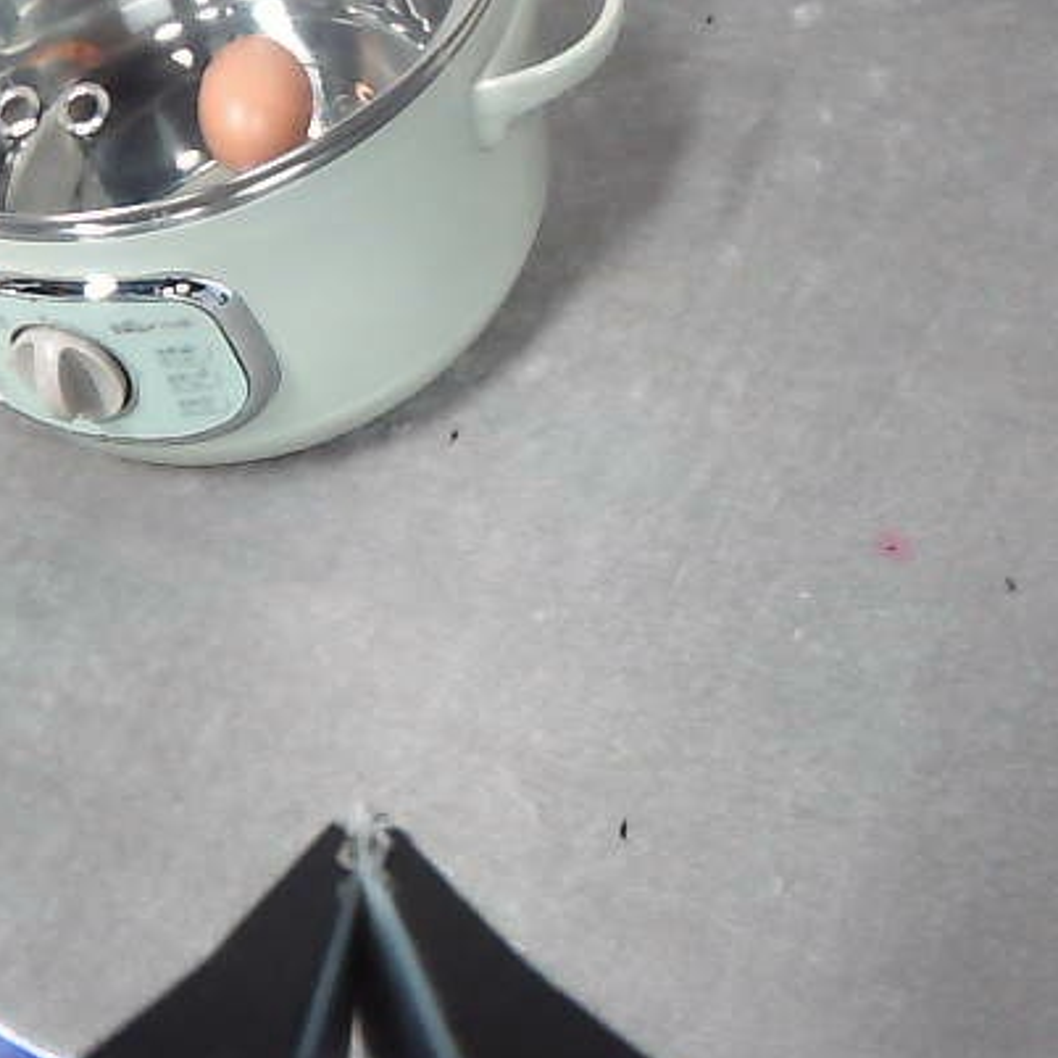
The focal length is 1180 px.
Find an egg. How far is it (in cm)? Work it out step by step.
Location: (253, 101)
Edge pixels: (202, 125), (305, 74)
Span in the image = sqrt((305 - 202)^2 + (125 - 74)^2) = 115 px
Physical span ≈ 4.2 cm
Distance from the camera = focal length * physical span / span in the image = 1180 * 4.2 / 115 = 43.1 cm
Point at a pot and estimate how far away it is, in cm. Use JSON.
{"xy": [201, 285], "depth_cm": 35.4}
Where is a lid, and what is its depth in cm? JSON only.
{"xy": [146, 111], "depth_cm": 47.9}
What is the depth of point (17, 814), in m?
0.41
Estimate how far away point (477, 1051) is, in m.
0.08
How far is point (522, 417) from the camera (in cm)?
44.6
